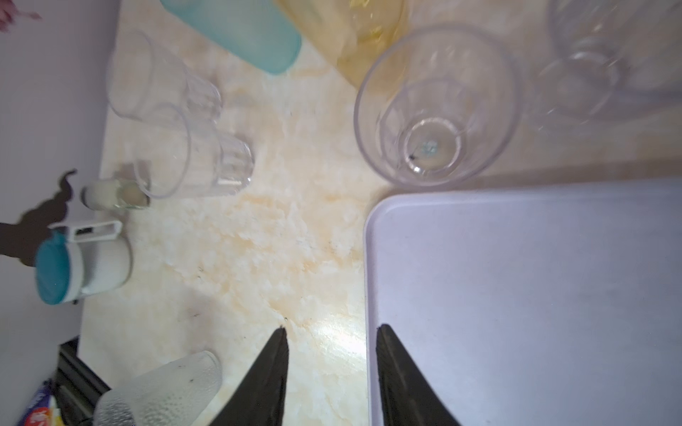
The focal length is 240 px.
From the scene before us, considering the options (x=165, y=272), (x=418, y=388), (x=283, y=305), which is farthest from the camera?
(x=165, y=272)

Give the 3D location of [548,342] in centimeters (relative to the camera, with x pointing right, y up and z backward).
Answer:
(15.6, -9.4, -17.1)

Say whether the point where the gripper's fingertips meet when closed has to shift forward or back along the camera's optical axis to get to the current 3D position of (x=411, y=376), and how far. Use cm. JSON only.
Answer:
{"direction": "back", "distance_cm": 2.8}

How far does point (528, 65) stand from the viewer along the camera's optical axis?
0.603 feet

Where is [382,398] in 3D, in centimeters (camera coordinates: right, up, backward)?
(1.8, -6.6, -8.6)

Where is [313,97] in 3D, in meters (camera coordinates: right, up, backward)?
(-0.020, 0.107, -0.260)

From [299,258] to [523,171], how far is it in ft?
0.699

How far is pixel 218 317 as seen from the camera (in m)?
0.306

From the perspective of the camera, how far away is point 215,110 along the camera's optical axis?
12.44 inches

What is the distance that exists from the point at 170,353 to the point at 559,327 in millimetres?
444

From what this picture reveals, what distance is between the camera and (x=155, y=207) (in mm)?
366

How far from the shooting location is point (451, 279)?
19.8 cm

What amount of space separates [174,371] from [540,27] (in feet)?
1.489

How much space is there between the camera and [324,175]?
25.2 cm

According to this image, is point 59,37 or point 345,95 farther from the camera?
point 59,37

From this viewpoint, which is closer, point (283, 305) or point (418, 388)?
point (418, 388)

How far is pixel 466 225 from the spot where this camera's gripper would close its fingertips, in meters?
0.154

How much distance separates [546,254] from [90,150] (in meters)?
0.711

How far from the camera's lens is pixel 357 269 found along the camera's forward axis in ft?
0.767

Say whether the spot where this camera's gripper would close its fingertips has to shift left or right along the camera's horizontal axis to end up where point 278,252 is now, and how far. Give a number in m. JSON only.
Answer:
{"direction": "left", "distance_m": 0.059}

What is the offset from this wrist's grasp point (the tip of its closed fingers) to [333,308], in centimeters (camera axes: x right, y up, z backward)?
(0.3, -5.0, -14.8)

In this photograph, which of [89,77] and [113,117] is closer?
[113,117]

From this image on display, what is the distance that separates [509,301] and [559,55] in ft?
0.576

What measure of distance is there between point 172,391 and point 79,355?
0.375m

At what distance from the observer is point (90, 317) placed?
1.423ft

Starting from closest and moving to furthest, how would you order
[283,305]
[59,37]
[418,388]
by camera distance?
[418,388] < [283,305] < [59,37]

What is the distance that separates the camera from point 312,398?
24.8cm
